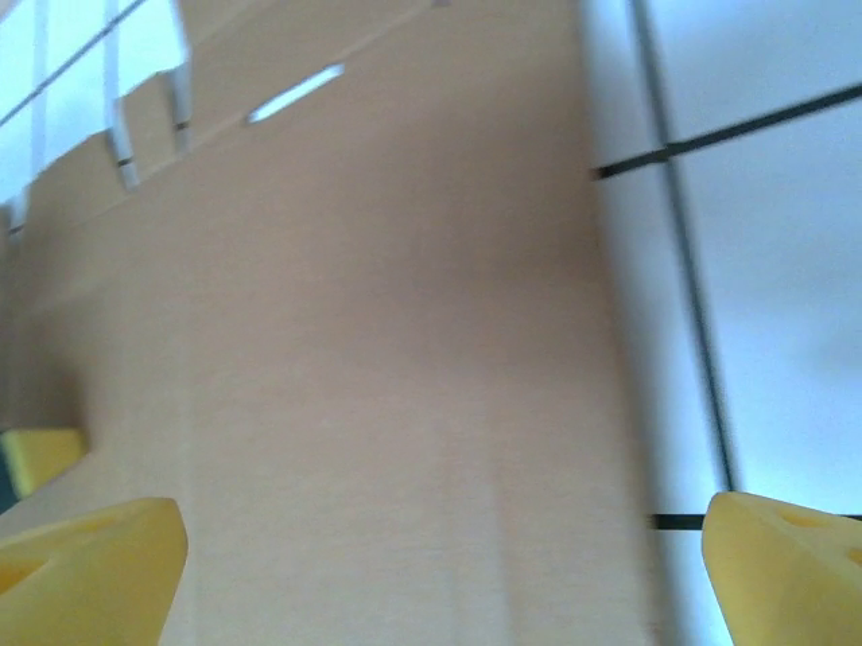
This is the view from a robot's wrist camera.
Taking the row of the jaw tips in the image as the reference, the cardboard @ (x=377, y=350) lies above it.
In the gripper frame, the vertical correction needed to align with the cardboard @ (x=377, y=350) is 2.3 cm down.
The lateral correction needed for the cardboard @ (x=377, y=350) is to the left.
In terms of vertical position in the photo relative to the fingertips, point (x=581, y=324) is further up.
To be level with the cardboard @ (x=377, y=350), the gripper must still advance 10.4 cm.
